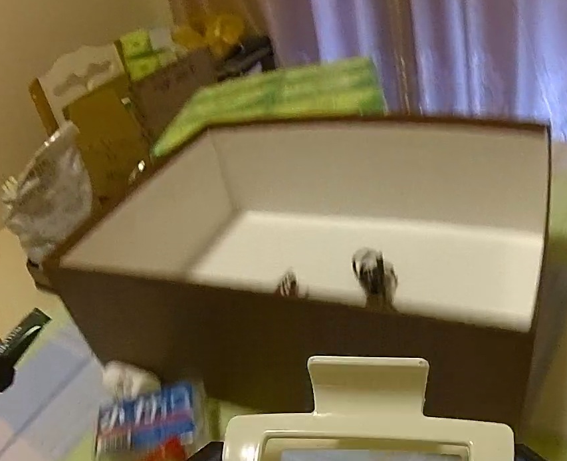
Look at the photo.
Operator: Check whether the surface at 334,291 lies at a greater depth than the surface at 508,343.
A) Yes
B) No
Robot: A)
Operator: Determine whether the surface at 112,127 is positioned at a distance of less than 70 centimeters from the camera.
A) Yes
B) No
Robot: B)
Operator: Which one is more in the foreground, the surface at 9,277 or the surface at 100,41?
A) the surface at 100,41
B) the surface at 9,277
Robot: B)
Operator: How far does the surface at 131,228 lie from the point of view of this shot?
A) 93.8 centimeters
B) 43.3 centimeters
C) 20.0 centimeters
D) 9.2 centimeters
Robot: B)
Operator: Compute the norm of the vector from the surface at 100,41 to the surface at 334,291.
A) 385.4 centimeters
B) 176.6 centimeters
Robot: B)
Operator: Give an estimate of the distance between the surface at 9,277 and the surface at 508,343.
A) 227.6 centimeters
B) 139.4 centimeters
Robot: B)
